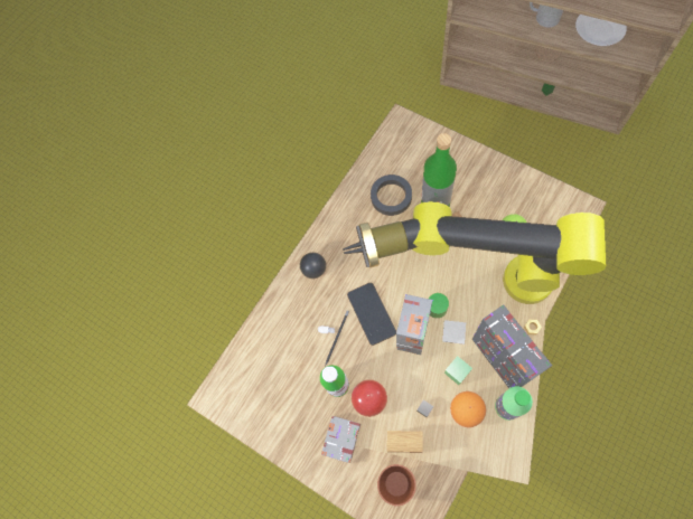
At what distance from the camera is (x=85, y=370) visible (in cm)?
203.2

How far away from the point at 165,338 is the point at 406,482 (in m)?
1.167

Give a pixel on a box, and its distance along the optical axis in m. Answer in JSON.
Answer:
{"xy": [340, 439], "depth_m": 1.234}

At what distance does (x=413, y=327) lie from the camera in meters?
1.173

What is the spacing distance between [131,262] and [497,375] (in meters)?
1.497

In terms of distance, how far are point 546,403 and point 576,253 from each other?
94.8 centimetres

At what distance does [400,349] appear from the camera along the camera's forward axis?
4.302ft

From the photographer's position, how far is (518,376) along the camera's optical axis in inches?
44.89

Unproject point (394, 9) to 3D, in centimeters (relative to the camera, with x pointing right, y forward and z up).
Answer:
(21.9, 250.6, 112.8)

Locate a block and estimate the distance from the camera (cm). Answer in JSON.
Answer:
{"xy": [458, 370], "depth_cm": 125.0}

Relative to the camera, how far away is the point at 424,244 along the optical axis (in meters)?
1.294

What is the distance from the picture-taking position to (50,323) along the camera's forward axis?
2.109 meters

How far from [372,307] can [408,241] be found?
7.48 inches

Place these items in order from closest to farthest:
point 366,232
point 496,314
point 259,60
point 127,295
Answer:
1. point 496,314
2. point 366,232
3. point 127,295
4. point 259,60

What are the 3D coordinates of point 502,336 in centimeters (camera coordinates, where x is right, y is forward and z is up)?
(31.7, 112.0, -15.6)

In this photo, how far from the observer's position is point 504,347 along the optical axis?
1.116m

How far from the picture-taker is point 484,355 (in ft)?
4.245

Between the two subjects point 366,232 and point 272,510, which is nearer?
point 366,232
